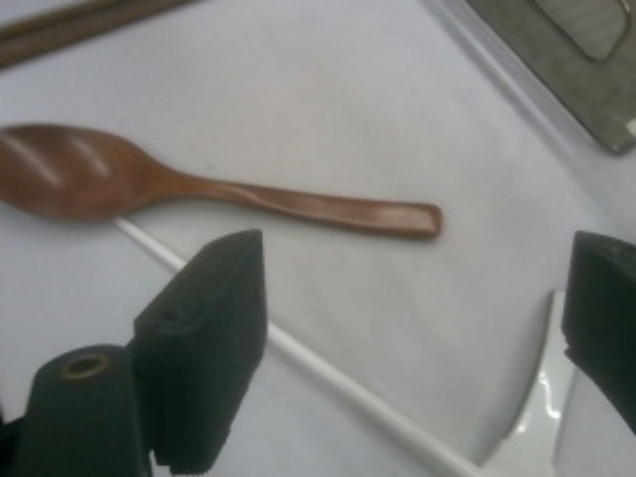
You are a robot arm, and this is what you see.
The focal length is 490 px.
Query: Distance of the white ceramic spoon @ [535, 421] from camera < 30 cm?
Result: yes
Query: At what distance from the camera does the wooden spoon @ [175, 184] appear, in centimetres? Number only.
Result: 20
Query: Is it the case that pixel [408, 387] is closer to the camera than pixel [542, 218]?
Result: yes
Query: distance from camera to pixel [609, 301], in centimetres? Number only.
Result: 8
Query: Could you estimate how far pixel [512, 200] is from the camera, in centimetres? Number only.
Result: 22
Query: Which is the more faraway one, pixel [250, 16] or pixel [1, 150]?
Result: pixel [250, 16]
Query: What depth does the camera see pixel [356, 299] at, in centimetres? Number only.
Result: 20
